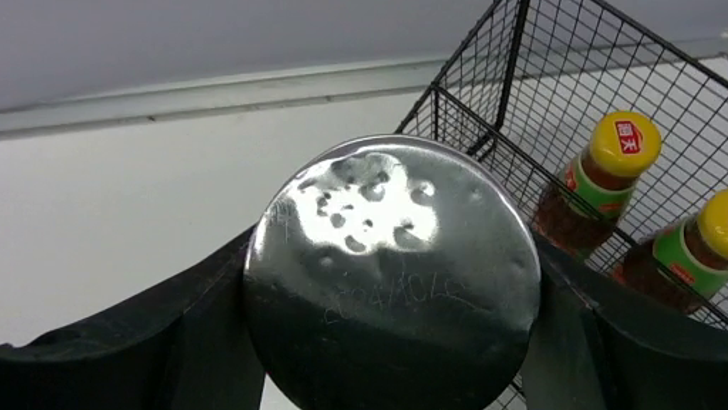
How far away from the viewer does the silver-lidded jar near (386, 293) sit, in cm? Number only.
10.8
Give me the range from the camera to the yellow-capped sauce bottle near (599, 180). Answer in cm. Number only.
29.3
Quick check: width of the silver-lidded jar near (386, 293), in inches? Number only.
2.3
